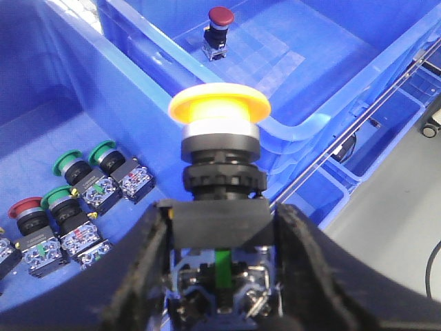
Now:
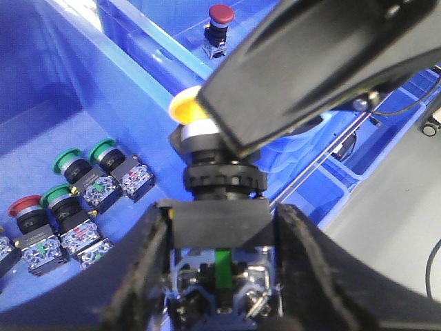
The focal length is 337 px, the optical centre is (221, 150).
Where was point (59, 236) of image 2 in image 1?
[59, 237]
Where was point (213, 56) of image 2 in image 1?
[213, 58]
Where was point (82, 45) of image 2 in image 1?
[82, 47]
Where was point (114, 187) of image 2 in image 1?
[114, 189]
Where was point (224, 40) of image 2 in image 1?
[223, 42]
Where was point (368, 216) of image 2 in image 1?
[369, 217]
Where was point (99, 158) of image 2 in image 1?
[99, 160]
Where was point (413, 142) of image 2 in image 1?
[413, 143]
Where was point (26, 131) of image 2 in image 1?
[26, 133]
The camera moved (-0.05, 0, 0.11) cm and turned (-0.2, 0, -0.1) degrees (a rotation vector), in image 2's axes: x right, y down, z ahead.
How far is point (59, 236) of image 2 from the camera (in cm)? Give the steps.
Match in image 1: (59, 237)
Lens distortion: small
Corrected for the turn = (59, 237) rotated by (0.2, 0, 0.1) degrees = (59, 235)
Parallax in y = 235 - 236 = -1 px, too small to triangulate
Depth by eye ≈ 35.0 cm
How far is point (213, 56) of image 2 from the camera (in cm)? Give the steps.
Match in image 1: (213, 58)
Lens distortion: small
Corrected for the turn = (213, 58) rotated by (0.2, 0, 0.1) degrees = (213, 57)
Parallax in y = 57 - 56 = 1 px, too small to triangulate
Depth by eye ≈ 56.3 cm
